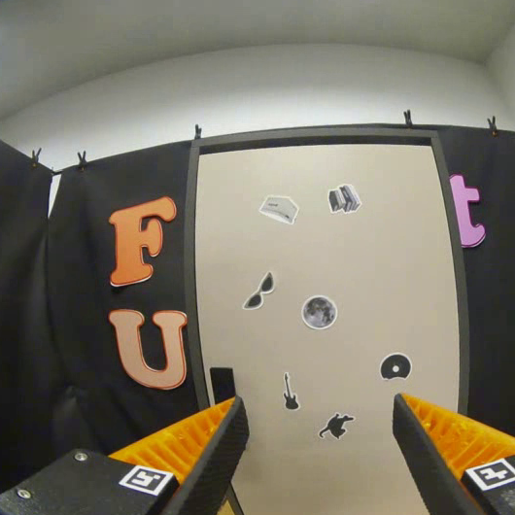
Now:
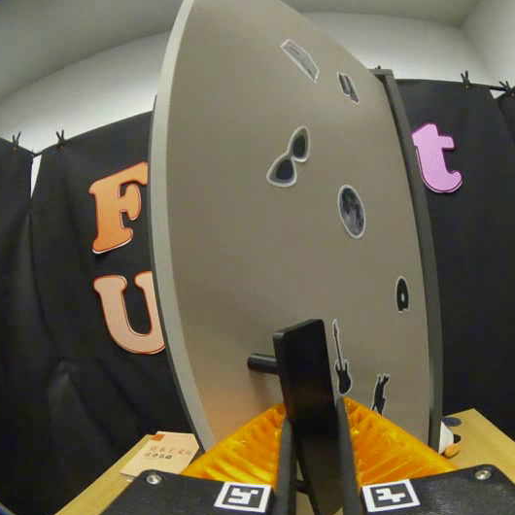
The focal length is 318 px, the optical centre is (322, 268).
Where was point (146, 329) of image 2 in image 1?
[161, 366]
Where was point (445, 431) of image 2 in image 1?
hidden
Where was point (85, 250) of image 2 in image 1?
[103, 281]
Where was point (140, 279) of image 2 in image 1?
[158, 317]
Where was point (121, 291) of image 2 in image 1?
[138, 327]
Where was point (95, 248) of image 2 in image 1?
[113, 280]
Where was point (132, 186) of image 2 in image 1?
[154, 220]
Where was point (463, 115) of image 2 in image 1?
[489, 164]
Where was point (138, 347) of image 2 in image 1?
[152, 382]
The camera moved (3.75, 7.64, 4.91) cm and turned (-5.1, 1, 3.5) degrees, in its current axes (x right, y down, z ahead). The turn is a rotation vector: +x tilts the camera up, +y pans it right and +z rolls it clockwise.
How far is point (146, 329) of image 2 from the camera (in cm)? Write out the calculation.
In image 1: (161, 366)
Lens distortion: too large to triangulate
Estimated depth ≈ 82.4 cm
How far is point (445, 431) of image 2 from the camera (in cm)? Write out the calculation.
In image 1: hidden, so can't triangulate
Estimated depth ≈ 61.6 cm
